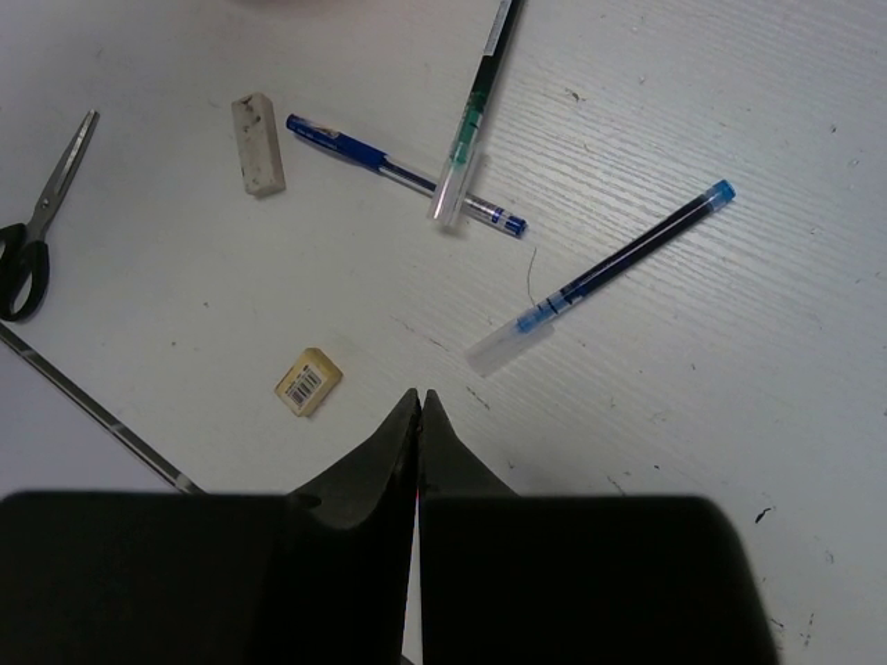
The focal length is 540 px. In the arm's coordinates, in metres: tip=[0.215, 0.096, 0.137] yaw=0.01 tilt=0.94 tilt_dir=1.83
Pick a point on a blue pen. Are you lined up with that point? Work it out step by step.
Blue pen: pixel (531, 326)
Spot straight below the gripper: (512, 378)
Error right in the picture ≈ 0.010 m
Error up in the picture ≈ 0.026 m
Picture right, in the arm's axes = (cos(yaw), sin(yaw)) = (cos(0.01), sin(0.01)) = (1.000, 0.010)
Picture up, in the arm's axes = (-sin(yaw), cos(yaw)) = (-0.010, 1.000)
Move = error right · picture right + error up · picture up = 0.010 · (1.000, 0.010) + 0.026 · (-0.010, 1.000) = (0.010, 0.026) m
New position = tip + move = (0.215, 0.096) + (0.010, 0.026) = (0.225, 0.122) m
Distance to move = √(0.010² + 0.026²) = 0.028 m
Lined up (within 0.02 m)? 0.028 ≥ 0.02, so no
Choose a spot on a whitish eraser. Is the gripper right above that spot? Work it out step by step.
Whitish eraser: pixel (254, 111)
Spot straight below the gripper: (512, 378)
Error right in the picture ≈ -0.146 m
Error up in the picture ≈ 0.147 m
Picture right, in the arm's axes = (cos(yaw), sin(yaw)) = (cos(0.01), sin(0.01)) = (1.000, 0.010)
Picture up, in the arm's axes = (-sin(yaw), cos(yaw)) = (-0.010, 1.000)
Move = error right · picture right + error up · picture up = -0.146 · (1.000, 0.010) + 0.147 · (-0.010, 1.000) = (-0.147, 0.146) m
New position = tip + move = (0.215, 0.096) + (-0.147, 0.146) = (0.068, 0.242) m
Distance to move = √((-0.147)² + 0.146²) = 0.207 m
Lined up (within 0.02 m)? 0.207 ≥ 0.02, so no
